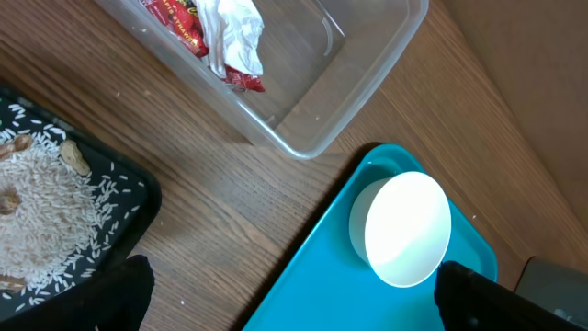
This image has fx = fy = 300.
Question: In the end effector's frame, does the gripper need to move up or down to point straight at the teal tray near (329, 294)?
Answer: Down

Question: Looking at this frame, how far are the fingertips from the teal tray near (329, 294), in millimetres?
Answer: 256 millimetres

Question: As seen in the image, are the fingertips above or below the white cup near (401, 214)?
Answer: Below

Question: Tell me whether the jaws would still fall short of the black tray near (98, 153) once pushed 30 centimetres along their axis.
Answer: No

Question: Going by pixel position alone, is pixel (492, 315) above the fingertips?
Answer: No

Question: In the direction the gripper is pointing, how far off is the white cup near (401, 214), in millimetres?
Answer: 214 millimetres

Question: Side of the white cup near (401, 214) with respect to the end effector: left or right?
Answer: Right

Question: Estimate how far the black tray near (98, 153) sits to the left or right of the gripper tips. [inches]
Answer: Left 5.9 inches

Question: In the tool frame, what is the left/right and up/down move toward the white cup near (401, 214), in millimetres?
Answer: Right 122 millimetres; down 129 millimetres

